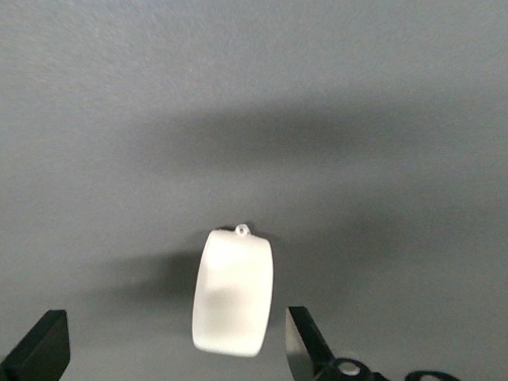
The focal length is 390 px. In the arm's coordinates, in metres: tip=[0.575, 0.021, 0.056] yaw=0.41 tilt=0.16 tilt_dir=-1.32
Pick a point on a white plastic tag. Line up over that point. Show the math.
White plastic tag: pixel (230, 293)
Spot straight below the gripper: (188, 270)
Gap right in the image ≈ 0.023 m
Gap up in the image ≈ 0.002 m
Image right, in the arm's axes = (cos(yaw), sin(yaw)) = (cos(0.41), sin(0.41)) = (0.917, 0.399)
Image up, in the arm's axes = (-sin(yaw), cos(yaw)) = (-0.399, 0.917)
Move = gap right × image right + gap up × image up = 0.023 × (0.917, 0.399) + 0.002 × (-0.399, 0.917) = (0.020, 0.011) m
New position = tip + move = (0.575, 0.021) + (0.020, 0.011) = (0.595, 0.032) m
Length of the move = √(0.020² + 0.011²) = 0.023 m
Lined up before moving (within 0.02 m)? 0.023 ≥ 0.02, so no
